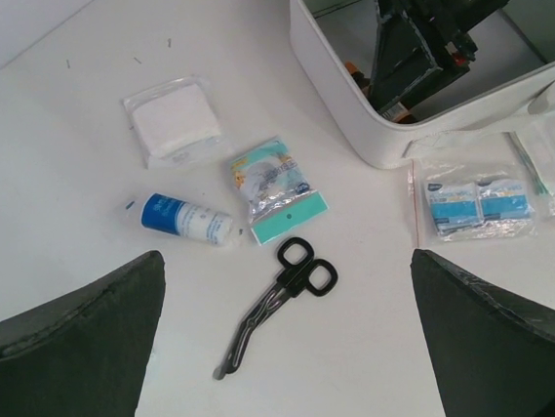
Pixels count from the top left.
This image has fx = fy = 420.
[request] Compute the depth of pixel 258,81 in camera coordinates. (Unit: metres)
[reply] Approximately 0.476 m.
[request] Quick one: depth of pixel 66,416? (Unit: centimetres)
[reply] Roughly 8.6 cm.
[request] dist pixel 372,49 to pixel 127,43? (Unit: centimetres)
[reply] Estimated: 28.7 cm.
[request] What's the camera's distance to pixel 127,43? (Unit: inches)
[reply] 19.8 in from the camera.
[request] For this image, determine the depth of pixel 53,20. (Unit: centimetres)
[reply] About 50.8 cm from the camera.
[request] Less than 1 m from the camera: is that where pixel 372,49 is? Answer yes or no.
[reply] yes
